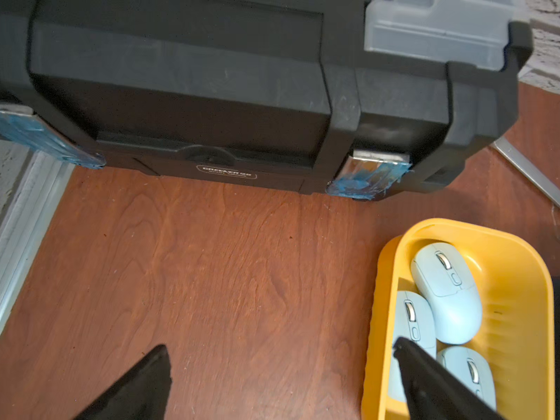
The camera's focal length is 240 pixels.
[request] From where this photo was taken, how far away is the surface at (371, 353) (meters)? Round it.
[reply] 0.26 meters
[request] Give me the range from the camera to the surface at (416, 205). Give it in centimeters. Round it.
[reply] 31 centimeters
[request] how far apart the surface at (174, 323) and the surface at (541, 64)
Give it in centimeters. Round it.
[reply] 59 centimeters
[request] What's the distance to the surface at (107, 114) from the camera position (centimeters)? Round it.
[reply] 16 centimeters
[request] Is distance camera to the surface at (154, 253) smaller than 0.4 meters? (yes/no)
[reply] Yes
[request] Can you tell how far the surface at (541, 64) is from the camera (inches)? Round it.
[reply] 13 inches
